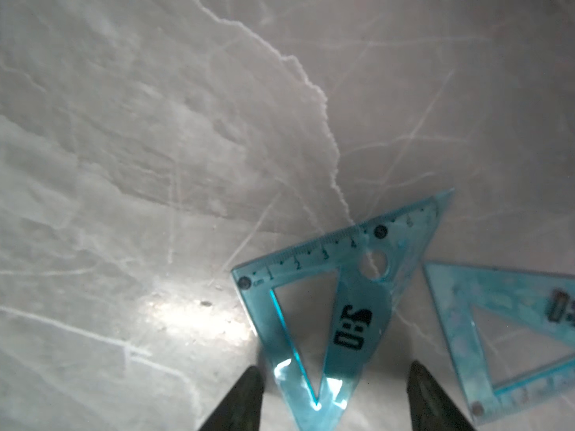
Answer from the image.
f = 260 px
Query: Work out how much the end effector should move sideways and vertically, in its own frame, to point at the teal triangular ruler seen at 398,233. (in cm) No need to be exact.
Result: You'd move 2 cm to the right and 5 cm up.
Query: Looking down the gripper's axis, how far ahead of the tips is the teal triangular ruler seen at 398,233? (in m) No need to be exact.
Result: About 0.02 m, forward only.
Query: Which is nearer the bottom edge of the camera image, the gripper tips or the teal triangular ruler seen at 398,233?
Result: The gripper tips are closer to the bottom edge than the teal triangular ruler seen at 398,233.
